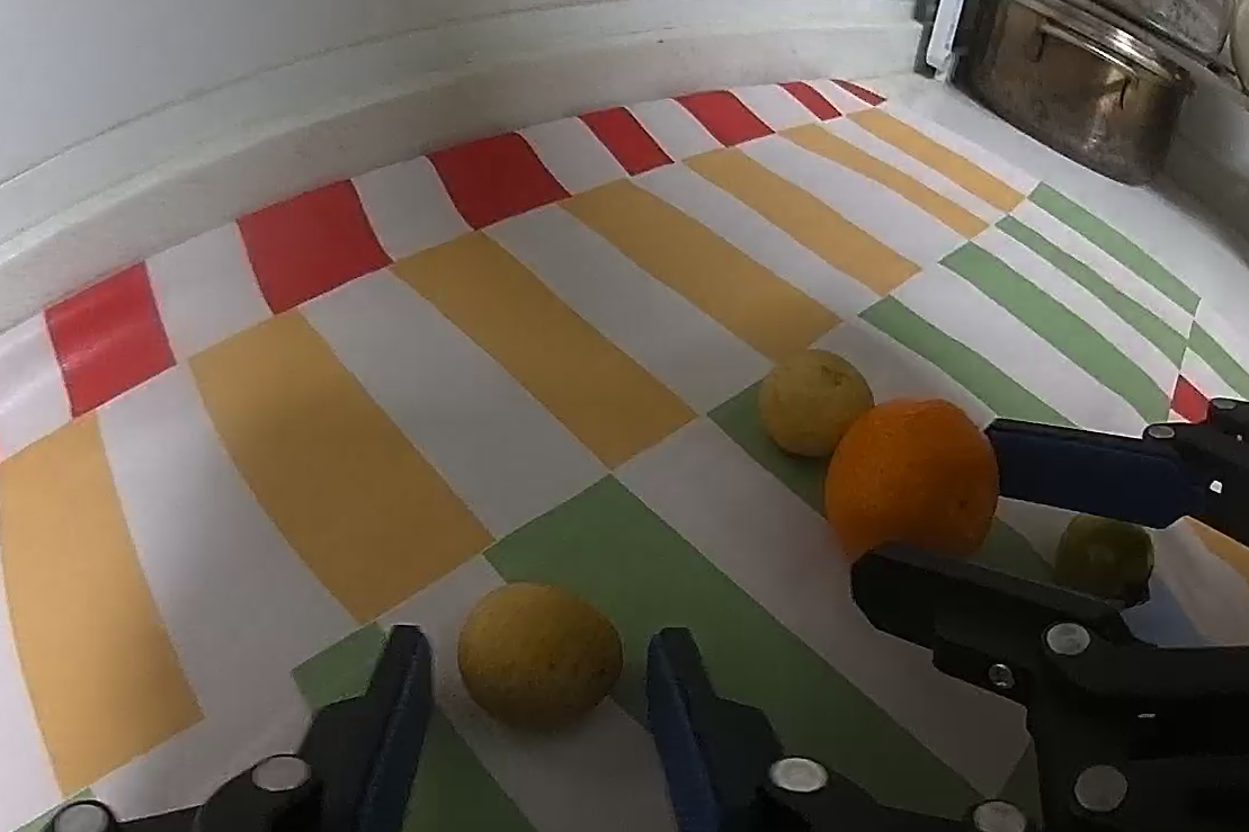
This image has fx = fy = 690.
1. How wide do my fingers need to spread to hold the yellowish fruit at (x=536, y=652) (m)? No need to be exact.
Roughly 0.03 metres.
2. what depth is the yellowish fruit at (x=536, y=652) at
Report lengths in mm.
Roughly 109 millimetres.
